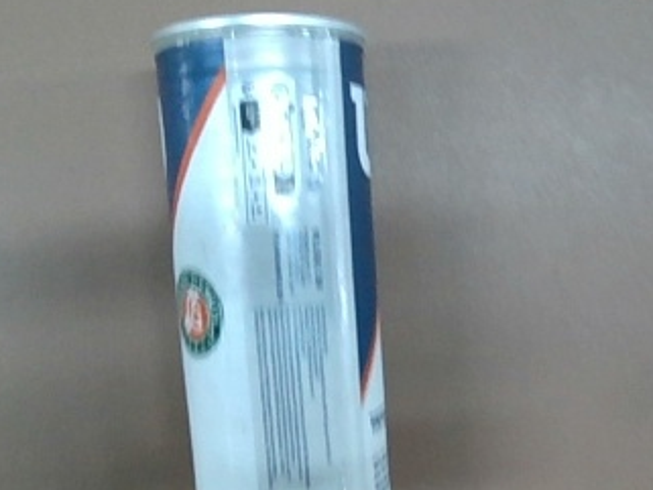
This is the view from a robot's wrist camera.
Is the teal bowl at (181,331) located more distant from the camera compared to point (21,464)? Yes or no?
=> This photo doesn't show any teal bowl.
Give me the depth of point (483,332).
=> Point (483,332) sits about 32.3 cm away.
